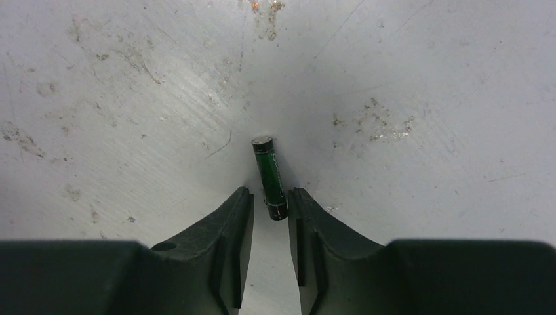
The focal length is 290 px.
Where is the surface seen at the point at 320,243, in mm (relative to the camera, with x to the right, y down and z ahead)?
(12, 23, 75)

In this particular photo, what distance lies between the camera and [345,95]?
130mm

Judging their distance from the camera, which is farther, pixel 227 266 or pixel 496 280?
pixel 227 266

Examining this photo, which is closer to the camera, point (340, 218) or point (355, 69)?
point (355, 69)

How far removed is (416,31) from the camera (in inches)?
4.68

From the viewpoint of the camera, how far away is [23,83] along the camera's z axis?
0.423 feet

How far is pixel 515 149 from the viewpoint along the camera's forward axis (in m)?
0.14

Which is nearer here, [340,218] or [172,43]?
[172,43]

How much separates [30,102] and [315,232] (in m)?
0.14

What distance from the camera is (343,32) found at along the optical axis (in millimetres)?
119

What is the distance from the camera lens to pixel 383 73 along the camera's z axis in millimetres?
126

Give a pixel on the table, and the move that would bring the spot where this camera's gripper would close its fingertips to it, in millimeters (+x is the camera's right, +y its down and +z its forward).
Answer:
(427, 79), offset (71, -53, -23)

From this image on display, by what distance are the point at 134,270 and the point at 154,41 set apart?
114mm

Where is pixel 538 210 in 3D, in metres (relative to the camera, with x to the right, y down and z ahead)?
(0.143, 0.029, 0.153)

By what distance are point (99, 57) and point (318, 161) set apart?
11.1 cm

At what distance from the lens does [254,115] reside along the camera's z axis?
0.13 meters

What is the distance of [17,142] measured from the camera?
0.461 feet

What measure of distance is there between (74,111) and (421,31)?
161 mm
